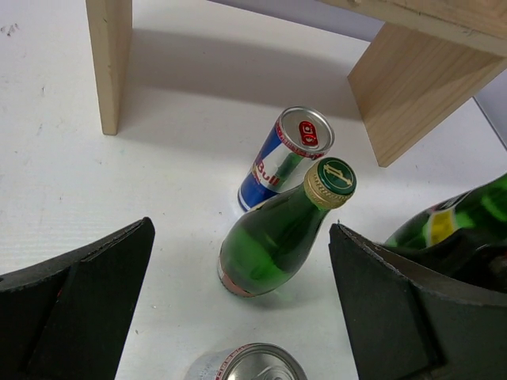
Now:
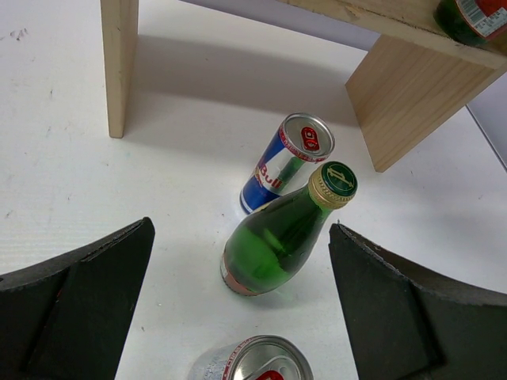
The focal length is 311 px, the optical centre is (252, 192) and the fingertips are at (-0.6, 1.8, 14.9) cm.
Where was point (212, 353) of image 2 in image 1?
[207, 358]
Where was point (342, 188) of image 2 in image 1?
[340, 186]
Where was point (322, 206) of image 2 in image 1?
[318, 205]
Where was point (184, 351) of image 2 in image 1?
[180, 355]
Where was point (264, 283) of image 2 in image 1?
[262, 285]
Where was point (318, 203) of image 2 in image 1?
[314, 203]
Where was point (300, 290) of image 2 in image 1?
[300, 290]
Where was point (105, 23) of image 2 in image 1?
[91, 15]
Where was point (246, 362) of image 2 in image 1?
[239, 372]
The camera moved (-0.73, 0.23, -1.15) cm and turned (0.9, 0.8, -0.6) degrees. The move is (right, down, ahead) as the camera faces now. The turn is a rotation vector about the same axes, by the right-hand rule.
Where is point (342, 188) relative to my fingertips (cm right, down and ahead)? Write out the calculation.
In image 1: (340, 186)
Lens distortion: small
With the camera's turn undone = (340, 186) rotated by (-0.9, -0.8, 0.6) degrees = (335, 192)
Disparity in x = 335 - 342 = -7 px, too small to triangulate
Depth ≈ 18.3 cm
Right of the camera = (x - centre x) × depth / focal length = (342 - 252) × 18.3 / 311 = 5.3 cm
Down from the camera = (y - centre y) × depth / focal length = (188 - 192) × 18.3 / 311 = -0.2 cm
Offset = (right, down, depth) - fingertips = (5.3, -0.2, 18.3) - (-0.6, 1.8, 14.9) = (5.9, -2.0, 3.4) cm
Between the fingers? no
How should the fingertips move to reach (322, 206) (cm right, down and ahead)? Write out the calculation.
In image 1: (318, 205)
Lens distortion: small
With the camera's turn undone = (318, 205) rotated by (-0.9, -0.8, 0.6) degrees = (313, 211)
Disparity in x = 313 - 322 = -9 px, too small to triangulate
Depth ≈ 19.2 cm
Right of the camera = (x - centre x) × depth / focal length = (322 - 252) × 19.2 / 311 = 4.3 cm
Down from the camera = (y - centre y) × depth / focal length = (206 - 192) × 19.2 / 311 = 0.9 cm
Offset = (right, down, depth) - fingertips = (4.3, 0.9, 19.2) - (-0.6, 1.8, 14.9) = (4.9, -0.9, 4.3) cm
Between the fingers? no
